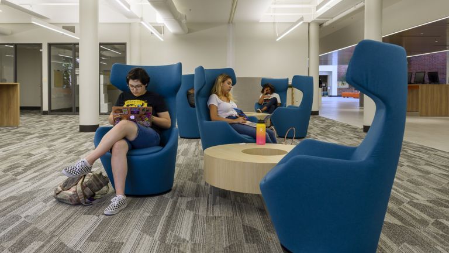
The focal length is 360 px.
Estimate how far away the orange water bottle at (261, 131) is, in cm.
360.5
